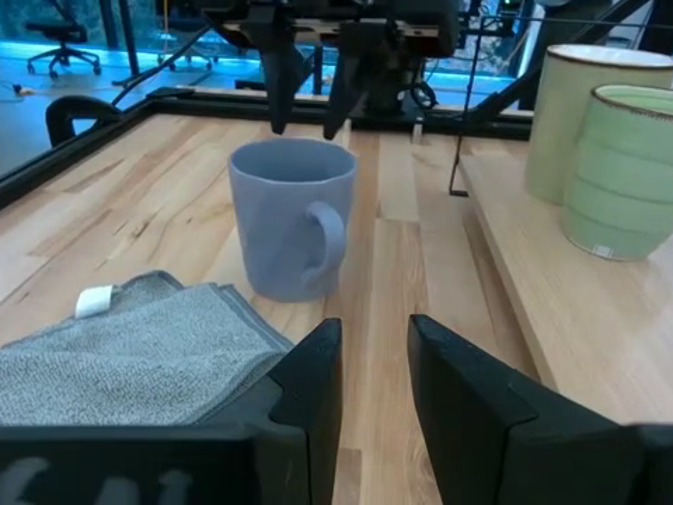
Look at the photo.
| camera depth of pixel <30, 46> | 457.9 cm. |
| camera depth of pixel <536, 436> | 5.3 cm. |
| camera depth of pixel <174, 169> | 54.3 cm. |
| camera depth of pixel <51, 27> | 450.5 cm. |
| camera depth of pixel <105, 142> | 60.1 cm. |
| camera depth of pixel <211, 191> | 49.5 cm. |
